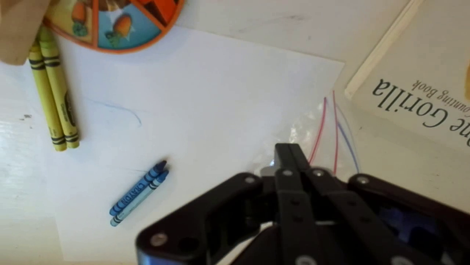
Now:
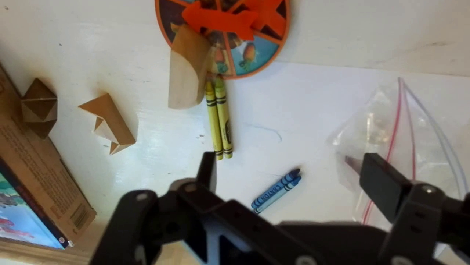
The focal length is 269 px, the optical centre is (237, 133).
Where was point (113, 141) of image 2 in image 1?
out of view
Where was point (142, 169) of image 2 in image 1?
out of view
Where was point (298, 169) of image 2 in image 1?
[164, 161]
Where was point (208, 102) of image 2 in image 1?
[33, 64]
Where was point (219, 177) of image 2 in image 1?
[62, 177]
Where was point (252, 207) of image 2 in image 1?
[110, 215]
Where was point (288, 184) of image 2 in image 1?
[153, 181]
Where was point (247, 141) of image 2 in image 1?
[97, 124]
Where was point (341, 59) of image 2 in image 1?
[204, 25]
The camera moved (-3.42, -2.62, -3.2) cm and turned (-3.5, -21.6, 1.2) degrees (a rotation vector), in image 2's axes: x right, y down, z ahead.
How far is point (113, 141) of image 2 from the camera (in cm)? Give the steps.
Same point in image 1: out of view, so can't triangulate
Depth by eye ≈ 26.9 cm
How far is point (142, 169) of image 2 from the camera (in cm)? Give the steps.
Same point in image 1: out of view, so can't triangulate
Depth by eye ≈ 32.5 cm
